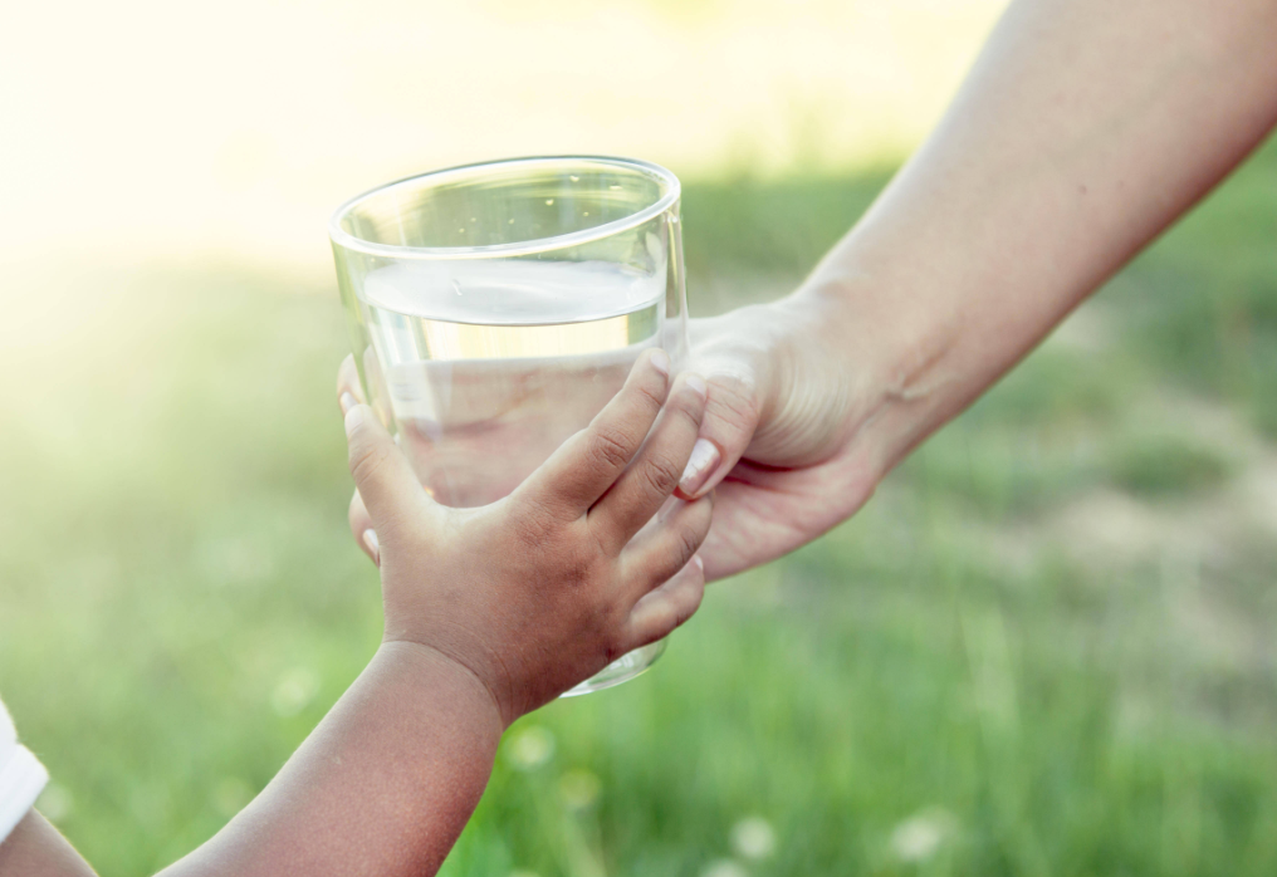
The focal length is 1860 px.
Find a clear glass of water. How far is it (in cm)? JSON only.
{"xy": [509, 314], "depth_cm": 45.0}
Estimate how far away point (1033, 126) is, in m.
0.625
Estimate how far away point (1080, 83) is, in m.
0.623
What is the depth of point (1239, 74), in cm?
60.9
